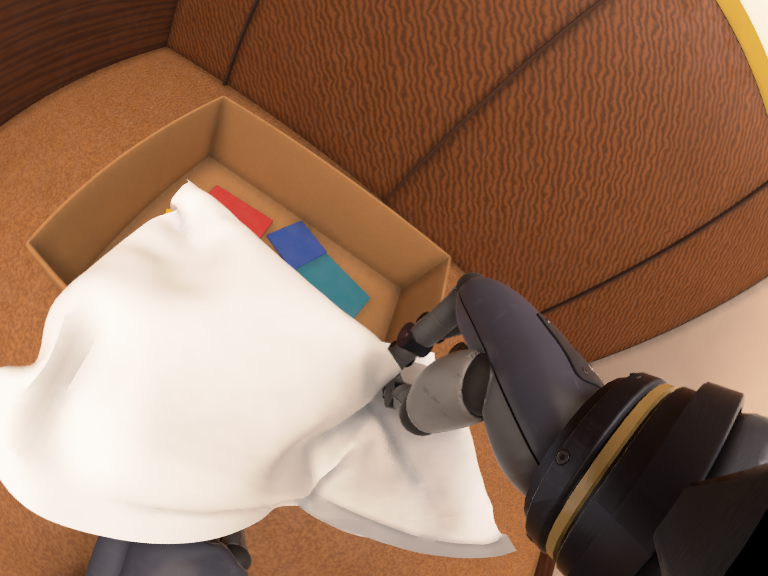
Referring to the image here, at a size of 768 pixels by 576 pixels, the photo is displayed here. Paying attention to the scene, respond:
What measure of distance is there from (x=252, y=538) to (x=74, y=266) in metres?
0.533

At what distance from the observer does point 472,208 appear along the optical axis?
777mm

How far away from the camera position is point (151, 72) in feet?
1.797

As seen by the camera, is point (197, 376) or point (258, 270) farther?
point (258, 270)

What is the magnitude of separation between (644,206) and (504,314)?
0.818 metres

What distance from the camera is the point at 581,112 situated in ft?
1.579

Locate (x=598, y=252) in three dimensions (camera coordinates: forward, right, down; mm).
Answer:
(702, 626, -104)

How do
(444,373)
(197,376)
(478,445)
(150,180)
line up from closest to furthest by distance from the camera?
(197,376) < (444,373) < (150,180) < (478,445)

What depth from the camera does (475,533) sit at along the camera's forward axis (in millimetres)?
127

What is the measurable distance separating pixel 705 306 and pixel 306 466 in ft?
4.219

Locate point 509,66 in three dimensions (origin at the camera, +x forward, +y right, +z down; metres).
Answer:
(0.479, 0.274, -0.484)

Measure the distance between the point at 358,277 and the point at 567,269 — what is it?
630 mm

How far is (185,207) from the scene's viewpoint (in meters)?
0.133

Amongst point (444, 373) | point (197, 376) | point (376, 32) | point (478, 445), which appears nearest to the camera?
point (197, 376)

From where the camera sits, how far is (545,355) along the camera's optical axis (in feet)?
0.258

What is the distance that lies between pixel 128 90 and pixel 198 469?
3.328ft

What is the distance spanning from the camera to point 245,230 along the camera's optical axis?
13.7 cm

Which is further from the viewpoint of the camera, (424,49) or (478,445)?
(478,445)

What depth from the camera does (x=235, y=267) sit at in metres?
0.106

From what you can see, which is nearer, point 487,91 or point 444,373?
point 444,373

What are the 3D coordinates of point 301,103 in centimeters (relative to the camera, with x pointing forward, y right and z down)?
(70.5, -23.4, -52.3)

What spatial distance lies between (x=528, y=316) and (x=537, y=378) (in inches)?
1.22

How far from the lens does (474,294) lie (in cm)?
11.9
